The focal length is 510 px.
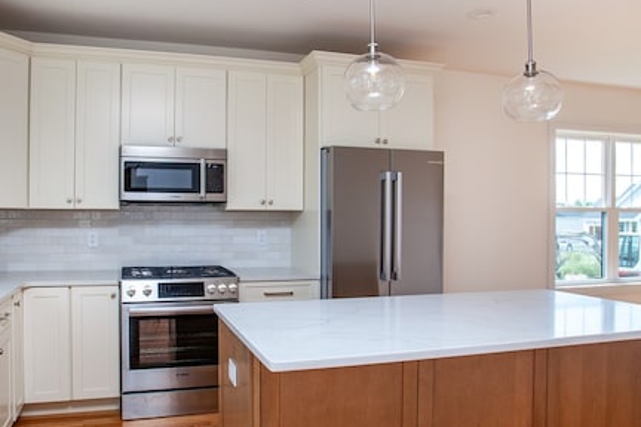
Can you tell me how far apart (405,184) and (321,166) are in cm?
61

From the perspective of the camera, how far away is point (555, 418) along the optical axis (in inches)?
84.8

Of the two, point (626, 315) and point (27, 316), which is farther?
point (27, 316)

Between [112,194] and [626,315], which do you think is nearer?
[626,315]

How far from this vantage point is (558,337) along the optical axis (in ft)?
6.52

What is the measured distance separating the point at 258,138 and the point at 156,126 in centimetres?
75

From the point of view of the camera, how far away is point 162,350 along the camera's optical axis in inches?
127

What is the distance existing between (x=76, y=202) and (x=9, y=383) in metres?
1.21

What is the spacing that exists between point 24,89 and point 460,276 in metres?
3.86

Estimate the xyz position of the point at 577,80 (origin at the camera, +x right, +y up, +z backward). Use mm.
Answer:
(2490, 1296, -5277)

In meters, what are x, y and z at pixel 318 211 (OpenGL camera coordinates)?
(-0.03, 0.02, -3.67)

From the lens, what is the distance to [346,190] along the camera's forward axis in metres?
3.53

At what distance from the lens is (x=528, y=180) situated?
5153 mm

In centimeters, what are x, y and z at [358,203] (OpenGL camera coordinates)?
(25, 7, -355)

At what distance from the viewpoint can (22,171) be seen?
3.21 meters

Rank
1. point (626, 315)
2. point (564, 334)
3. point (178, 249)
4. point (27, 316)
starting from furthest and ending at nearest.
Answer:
point (178, 249), point (27, 316), point (626, 315), point (564, 334)

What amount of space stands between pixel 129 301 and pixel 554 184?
13.6 ft

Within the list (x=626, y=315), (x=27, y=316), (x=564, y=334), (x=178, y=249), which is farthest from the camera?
(x=178, y=249)

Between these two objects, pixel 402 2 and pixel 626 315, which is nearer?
pixel 626 315

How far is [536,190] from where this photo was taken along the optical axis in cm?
518

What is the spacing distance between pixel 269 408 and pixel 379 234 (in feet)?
6.66

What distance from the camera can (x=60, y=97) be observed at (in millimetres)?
3309

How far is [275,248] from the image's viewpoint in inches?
165
